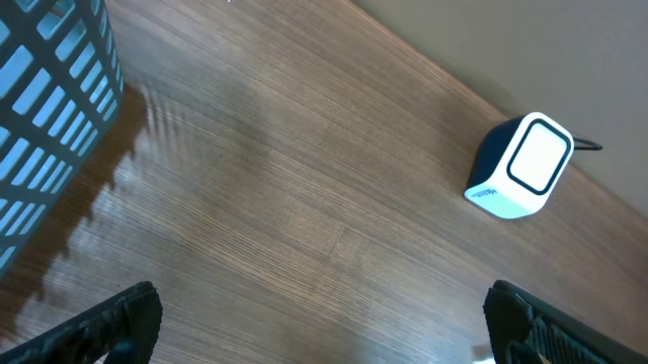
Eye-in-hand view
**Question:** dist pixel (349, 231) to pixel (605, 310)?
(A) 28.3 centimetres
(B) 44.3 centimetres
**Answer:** B

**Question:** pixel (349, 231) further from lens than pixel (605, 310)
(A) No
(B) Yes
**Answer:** A

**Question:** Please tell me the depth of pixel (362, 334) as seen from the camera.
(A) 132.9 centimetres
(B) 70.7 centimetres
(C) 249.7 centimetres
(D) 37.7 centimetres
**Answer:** D

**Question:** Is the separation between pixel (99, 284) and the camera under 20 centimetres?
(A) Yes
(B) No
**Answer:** B

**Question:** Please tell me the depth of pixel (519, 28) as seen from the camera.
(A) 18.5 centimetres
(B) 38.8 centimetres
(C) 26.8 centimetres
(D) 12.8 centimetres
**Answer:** B

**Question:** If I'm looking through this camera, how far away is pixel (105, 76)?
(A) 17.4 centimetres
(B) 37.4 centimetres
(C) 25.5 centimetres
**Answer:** C

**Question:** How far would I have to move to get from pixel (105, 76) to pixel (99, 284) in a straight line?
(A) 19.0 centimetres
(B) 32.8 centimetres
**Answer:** A

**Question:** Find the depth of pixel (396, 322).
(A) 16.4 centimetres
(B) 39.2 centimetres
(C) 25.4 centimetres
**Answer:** B

